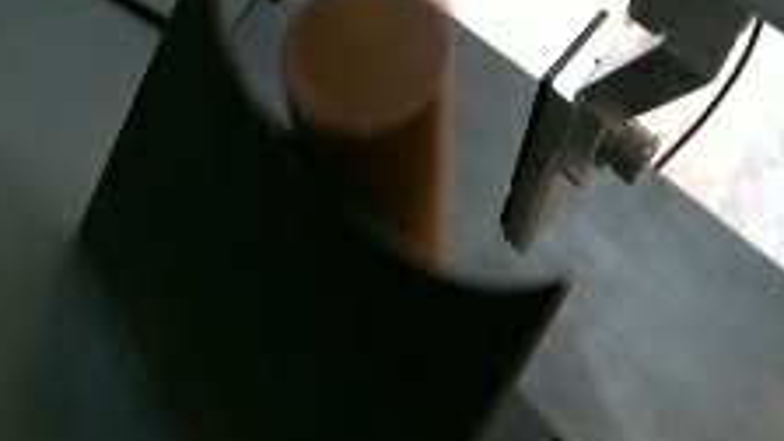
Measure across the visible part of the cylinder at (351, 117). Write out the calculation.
Real size: about 3.4 cm
Opposite edges: (295, 117), (446, 117)
Size in the image = 446 - 295 = 151 px
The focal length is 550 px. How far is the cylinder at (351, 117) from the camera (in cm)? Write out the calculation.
Distance from the camera = focal length * real size / size in the image = 550 * 3.4 / 151 = 12.4 cm
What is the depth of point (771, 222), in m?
0.412
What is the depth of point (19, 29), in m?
0.248
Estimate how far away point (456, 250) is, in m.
0.365
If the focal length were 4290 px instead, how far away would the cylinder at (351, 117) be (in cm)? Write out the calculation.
Distance from the camera = focal length * real size / size in the image = 4290 * 3.4 / 151 = 96.6 cm
